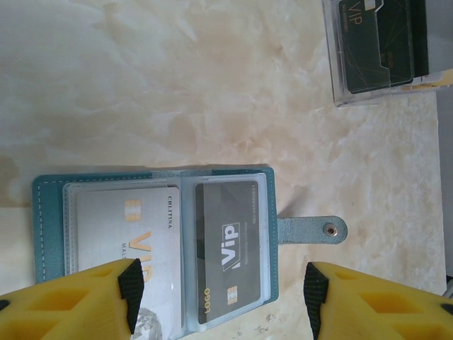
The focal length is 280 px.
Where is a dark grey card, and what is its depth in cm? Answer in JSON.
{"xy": [227, 212], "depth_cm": 18.2}
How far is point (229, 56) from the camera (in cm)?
19.9
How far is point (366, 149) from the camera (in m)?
0.316
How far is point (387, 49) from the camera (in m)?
0.262
